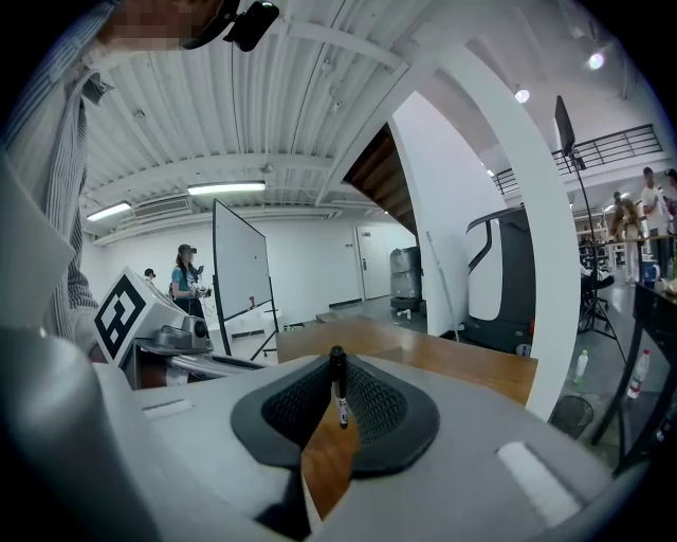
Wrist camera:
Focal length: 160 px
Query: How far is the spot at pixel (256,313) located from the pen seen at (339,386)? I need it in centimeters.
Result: Best guess: 345 cm.
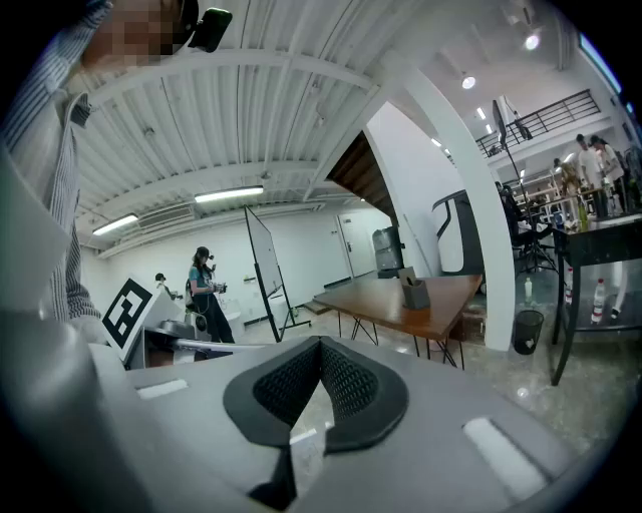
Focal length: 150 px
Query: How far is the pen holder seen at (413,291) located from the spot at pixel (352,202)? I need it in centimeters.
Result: Best guess: 461 cm.
